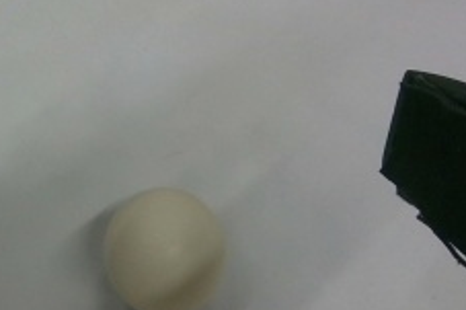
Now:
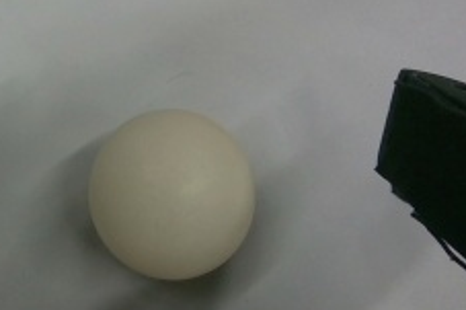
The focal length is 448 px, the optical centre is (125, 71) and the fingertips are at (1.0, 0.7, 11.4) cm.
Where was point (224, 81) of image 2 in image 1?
[211, 160]
